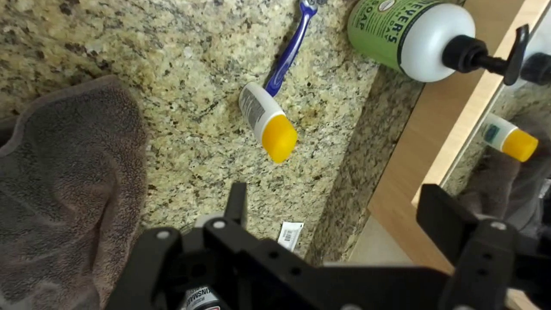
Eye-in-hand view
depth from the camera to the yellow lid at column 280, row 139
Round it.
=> 0.28 meters
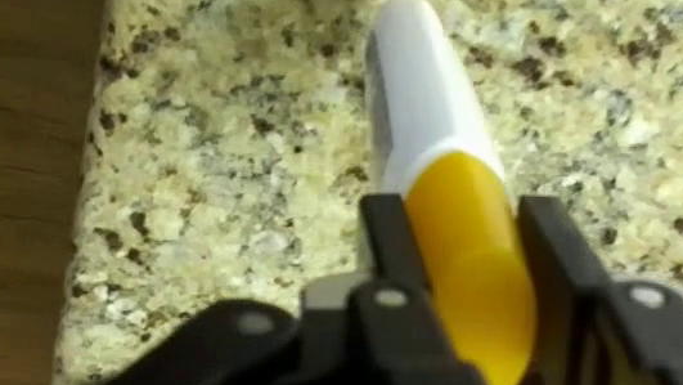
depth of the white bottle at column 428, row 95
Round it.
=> 0.21 meters
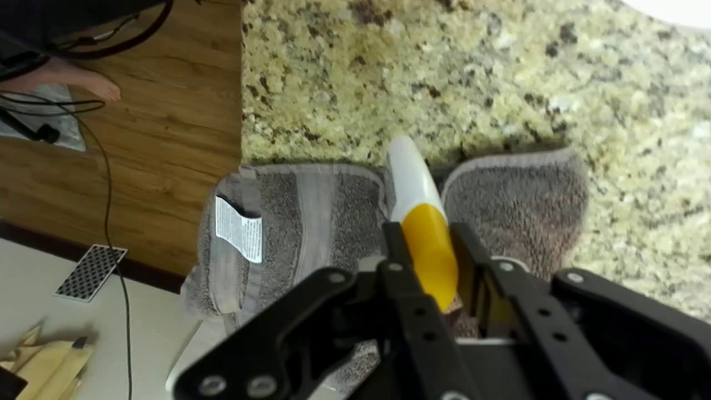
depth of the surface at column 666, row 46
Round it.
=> 0.24 meters
